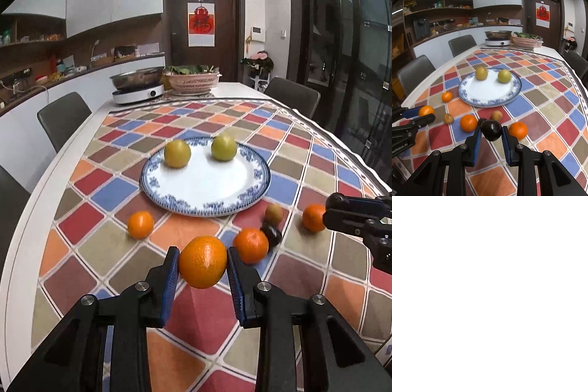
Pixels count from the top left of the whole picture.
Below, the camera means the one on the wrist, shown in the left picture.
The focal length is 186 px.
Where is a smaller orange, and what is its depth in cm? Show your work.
Pixel: (140, 224)
Edge pixels: (140, 210), (140, 239)
Size in pixels = 239 − 210 = 29 px
Real size ≈ 3.5 cm
Distance = focal length × real size ÷ size in pixels = 186 × 3.5 ÷ 29 = 22.4 cm
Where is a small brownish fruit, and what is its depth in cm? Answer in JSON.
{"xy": [274, 213], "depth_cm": 22.8}
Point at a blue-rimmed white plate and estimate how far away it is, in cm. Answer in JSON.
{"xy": [204, 187], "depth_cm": 28.9}
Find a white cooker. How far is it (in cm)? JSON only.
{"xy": [138, 94], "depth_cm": 64.4}
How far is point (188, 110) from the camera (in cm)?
56.7
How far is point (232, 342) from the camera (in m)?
0.141
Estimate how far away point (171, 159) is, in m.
0.305
